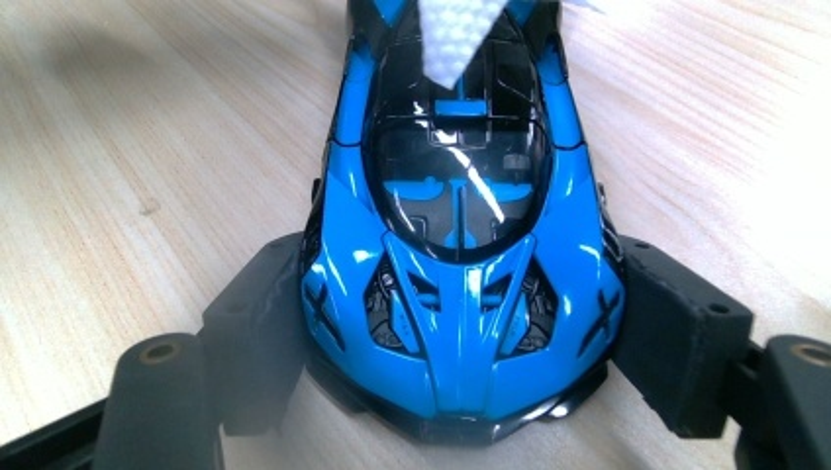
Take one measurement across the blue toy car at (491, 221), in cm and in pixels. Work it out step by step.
Physical span ≈ 5.7 cm
Edges: (310, 221), (608, 221)
Span in the image = 608 - 310 = 298 px
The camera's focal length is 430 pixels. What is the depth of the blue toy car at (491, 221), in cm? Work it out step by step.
Depth = focal length * physical span / span in the image = 430 * 5.7 / 298 = 8.2 cm
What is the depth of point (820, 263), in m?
0.112
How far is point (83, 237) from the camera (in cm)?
11.9
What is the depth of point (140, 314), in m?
0.107
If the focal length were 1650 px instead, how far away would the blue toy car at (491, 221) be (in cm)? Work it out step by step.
Depth = focal length * physical span / span in the image = 1650 * 5.7 / 298 = 31.6 cm
